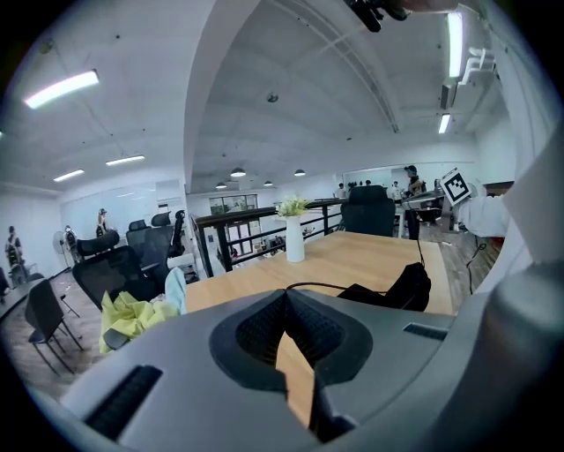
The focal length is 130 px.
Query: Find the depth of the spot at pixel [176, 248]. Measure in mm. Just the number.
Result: 1994
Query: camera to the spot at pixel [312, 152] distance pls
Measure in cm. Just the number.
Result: 557.8
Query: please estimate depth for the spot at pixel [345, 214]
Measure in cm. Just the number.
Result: 119.6
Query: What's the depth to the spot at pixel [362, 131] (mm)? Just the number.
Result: 4122
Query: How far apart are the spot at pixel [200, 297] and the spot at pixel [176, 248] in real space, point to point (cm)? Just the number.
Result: 224.0
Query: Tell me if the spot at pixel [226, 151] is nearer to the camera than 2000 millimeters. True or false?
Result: False
